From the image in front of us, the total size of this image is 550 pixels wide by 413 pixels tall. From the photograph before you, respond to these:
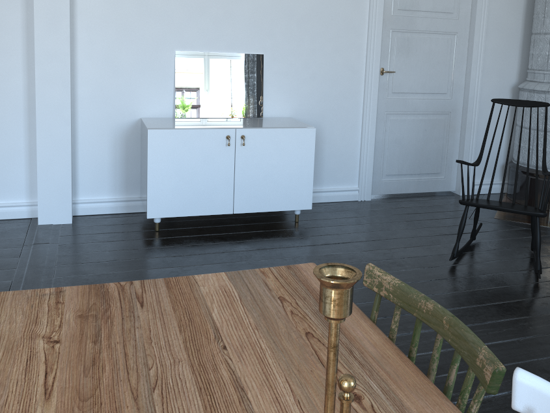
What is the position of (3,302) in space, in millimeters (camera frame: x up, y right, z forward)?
(-221, -634, 1391)

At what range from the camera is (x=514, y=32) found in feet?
16.7

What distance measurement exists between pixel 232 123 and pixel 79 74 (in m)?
4.53

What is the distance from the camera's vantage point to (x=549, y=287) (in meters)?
3.40

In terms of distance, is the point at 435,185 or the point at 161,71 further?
the point at 435,185

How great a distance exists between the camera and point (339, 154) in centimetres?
488

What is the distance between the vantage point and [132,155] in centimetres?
435

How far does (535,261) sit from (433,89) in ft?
6.40

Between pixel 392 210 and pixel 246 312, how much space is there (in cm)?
356

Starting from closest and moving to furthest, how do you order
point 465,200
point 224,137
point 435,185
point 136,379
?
1. point 136,379
2. point 465,200
3. point 224,137
4. point 435,185

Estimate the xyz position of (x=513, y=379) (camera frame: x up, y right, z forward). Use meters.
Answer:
(-0.27, 0.38, 0.95)

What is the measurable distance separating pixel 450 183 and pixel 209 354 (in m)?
4.54

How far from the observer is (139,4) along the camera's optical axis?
4.05 metres

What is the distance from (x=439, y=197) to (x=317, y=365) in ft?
14.2

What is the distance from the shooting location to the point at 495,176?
545 cm

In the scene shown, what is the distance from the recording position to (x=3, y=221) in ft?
13.6

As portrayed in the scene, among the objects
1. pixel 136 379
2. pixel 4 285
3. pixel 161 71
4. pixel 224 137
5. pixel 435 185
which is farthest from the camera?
pixel 435 185

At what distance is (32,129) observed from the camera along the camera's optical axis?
4.08 m

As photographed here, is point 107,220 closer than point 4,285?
No

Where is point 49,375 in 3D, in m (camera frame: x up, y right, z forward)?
(-0.31, -0.42, 1.12)

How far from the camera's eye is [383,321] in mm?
2930

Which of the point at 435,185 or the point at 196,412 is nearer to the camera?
the point at 196,412

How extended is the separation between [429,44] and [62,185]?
3241 mm
